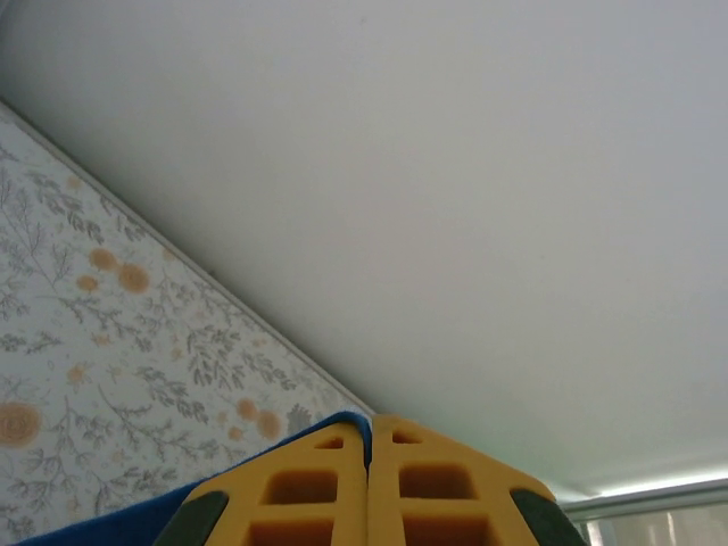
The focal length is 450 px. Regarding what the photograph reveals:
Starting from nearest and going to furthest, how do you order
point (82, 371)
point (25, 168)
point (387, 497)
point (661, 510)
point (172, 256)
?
point (387, 497) → point (82, 371) → point (25, 168) → point (172, 256) → point (661, 510)

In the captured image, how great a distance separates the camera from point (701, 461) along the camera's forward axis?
0.771 meters

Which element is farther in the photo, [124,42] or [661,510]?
[661,510]

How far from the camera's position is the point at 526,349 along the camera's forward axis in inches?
26.42

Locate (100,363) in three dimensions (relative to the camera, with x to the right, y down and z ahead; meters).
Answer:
(-0.280, 0.098, 0.481)

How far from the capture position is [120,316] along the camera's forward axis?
0.520 m

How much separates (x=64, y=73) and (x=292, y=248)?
13.40 inches

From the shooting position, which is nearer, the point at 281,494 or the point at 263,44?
the point at 281,494

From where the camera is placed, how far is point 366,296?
2.158 feet

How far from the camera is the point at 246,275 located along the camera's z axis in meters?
0.670

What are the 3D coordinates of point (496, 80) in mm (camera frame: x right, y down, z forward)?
(138, -193, 446)

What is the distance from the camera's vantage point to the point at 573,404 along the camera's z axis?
0.733 metres

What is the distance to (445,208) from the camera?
0.545 meters

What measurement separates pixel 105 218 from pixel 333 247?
0.956 ft

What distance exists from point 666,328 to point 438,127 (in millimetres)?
420

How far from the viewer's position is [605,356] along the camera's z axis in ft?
2.144

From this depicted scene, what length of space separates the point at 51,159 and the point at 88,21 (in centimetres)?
16.7

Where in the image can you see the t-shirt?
(152, 519)
